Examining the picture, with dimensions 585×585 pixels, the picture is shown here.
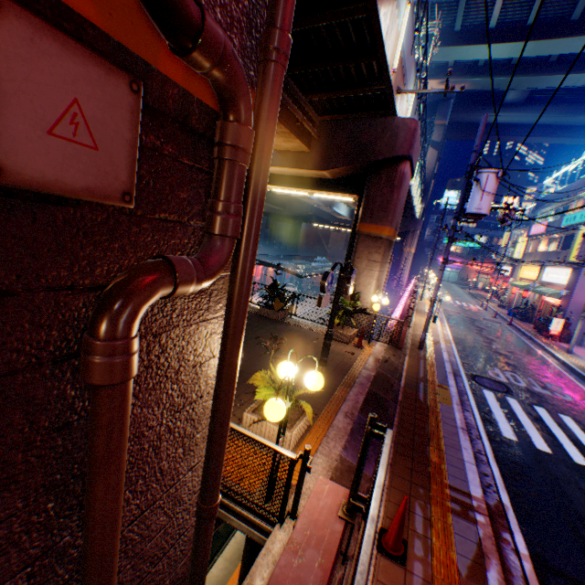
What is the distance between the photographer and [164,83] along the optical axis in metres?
1.63

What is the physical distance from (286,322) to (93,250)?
1184cm

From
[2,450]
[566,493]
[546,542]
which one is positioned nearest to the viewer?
[2,450]

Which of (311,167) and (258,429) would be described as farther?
(311,167)

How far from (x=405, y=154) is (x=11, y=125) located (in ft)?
42.4

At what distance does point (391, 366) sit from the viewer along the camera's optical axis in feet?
34.7

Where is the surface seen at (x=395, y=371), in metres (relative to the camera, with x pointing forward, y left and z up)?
(10.24, -3.60, -2.77)

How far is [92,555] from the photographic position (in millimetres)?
1669

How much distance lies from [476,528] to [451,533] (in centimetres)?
55

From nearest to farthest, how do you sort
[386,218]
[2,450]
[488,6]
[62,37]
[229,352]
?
[62,37] → [2,450] → [229,352] → [386,218] → [488,6]

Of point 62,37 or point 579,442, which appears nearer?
point 62,37

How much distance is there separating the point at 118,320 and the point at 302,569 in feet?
9.76

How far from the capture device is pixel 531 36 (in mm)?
24266

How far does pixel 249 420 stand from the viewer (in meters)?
5.56

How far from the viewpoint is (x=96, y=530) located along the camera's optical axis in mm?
1638

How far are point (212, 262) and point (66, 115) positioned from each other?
1.03m

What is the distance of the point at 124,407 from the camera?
155 cm

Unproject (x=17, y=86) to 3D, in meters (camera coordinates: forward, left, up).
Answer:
(1.01, 0.95, 0.71)

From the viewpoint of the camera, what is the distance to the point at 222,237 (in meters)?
2.04

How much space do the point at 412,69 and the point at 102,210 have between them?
14.8 metres

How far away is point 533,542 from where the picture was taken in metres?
4.91

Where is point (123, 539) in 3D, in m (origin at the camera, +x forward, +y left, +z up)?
(2.28, 1.32, -1.93)
